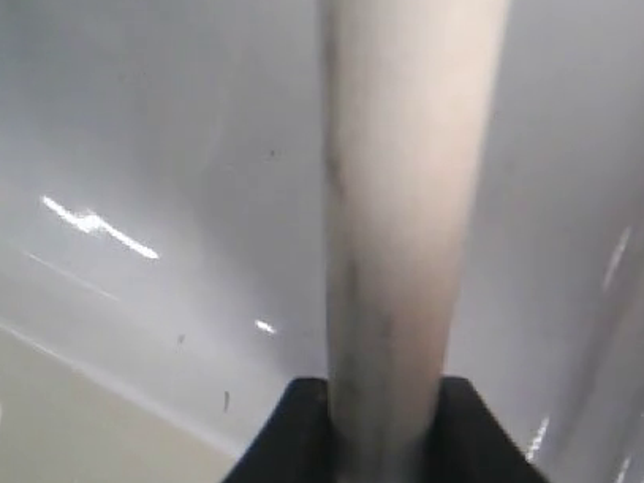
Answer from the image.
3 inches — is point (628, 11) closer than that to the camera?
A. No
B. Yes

A

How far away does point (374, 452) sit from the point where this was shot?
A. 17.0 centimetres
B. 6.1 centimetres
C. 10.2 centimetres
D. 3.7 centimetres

C

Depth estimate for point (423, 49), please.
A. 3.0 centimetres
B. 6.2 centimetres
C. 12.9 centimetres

B

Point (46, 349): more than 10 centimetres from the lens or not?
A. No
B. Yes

B

